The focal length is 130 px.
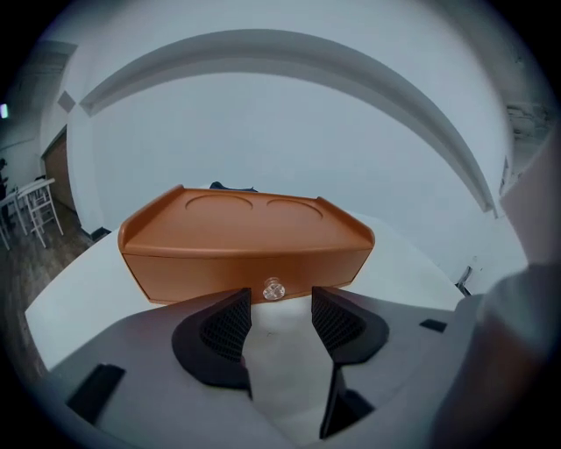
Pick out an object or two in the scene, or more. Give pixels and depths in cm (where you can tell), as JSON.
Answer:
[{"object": "small clear knob", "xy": [274, 288]}, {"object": "box", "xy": [245, 237], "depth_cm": 10.3}]

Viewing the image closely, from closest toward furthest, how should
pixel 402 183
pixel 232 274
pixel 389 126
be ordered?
pixel 232 274 → pixel 389 126 → pixel 402 183

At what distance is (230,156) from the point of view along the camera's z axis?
62.7 centimetres

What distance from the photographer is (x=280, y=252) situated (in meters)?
0.099

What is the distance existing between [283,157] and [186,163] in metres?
0.563

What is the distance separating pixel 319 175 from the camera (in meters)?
0.667

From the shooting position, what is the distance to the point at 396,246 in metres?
0.353

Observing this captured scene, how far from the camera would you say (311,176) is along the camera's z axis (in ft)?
2.200

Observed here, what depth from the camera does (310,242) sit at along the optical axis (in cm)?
11.1

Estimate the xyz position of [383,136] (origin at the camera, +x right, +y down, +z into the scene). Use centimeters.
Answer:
(56.6, -48.9, 54.6)

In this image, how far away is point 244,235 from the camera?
104 mm

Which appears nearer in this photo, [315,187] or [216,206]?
[216,206]

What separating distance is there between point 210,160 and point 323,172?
615 millimetres

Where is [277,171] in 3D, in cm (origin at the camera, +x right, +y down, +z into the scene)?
(-2.2, -27.6, 66.4)

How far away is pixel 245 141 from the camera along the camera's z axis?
594 mm

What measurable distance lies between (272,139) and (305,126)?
0.178m

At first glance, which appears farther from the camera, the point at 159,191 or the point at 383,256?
the point at 159,191

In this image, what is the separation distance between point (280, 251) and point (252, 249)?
2.1 cm
